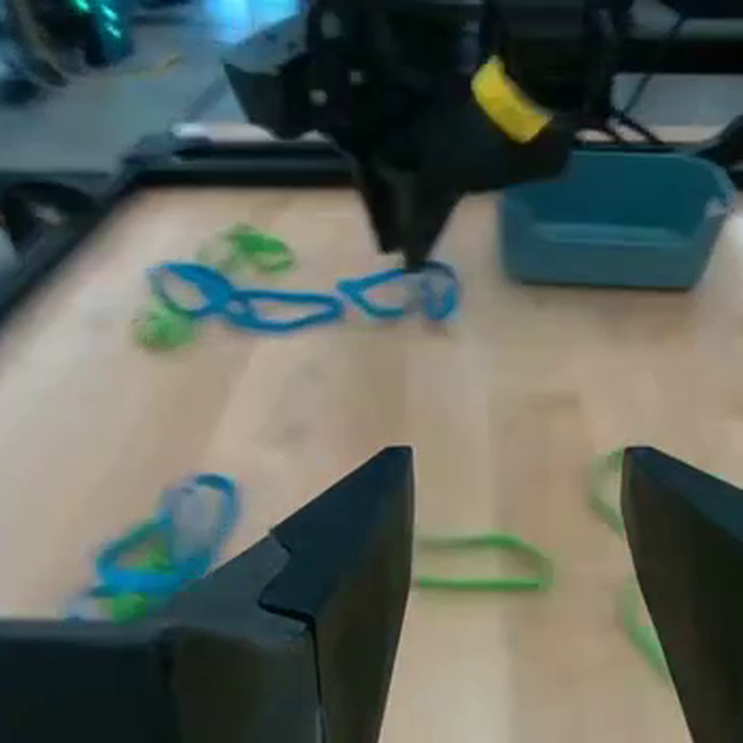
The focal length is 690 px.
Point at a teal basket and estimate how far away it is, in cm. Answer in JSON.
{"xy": [635, 199], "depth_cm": 50.2}
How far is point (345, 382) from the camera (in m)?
0.381
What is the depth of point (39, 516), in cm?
30.2
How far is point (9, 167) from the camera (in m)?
2.898
